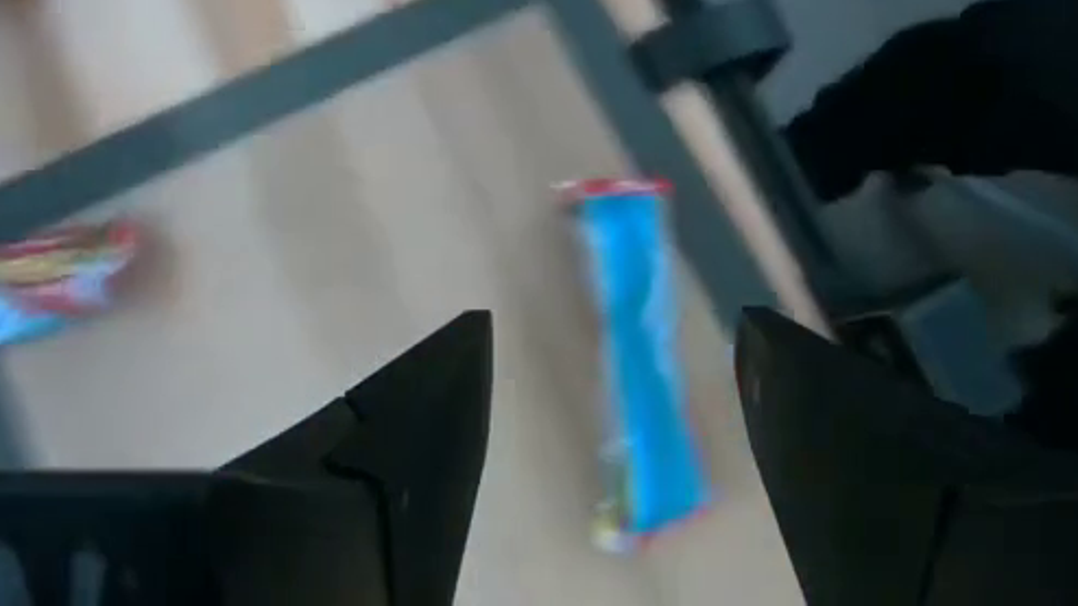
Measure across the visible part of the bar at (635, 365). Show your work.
True size ≈ 12.4 cm
Endpoints: (616, 180), (652, 532)
Size in pixels = √((652 − 616)² + (532 − 180)²) = 354 px
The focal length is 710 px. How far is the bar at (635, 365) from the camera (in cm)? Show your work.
Distance from the camera = focal length × true size ÷ size in pixels = 710 × 12.4 ÷ 354 = 24.9 cm
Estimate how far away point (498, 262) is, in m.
0.268
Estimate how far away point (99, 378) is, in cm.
25.5
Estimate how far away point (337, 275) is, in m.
0.265
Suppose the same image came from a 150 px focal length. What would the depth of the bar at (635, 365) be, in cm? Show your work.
Distance from the camera = focal length × true size ÷ size in pixels = 150 × 12.4 ÷ 354 = 5.3 cm
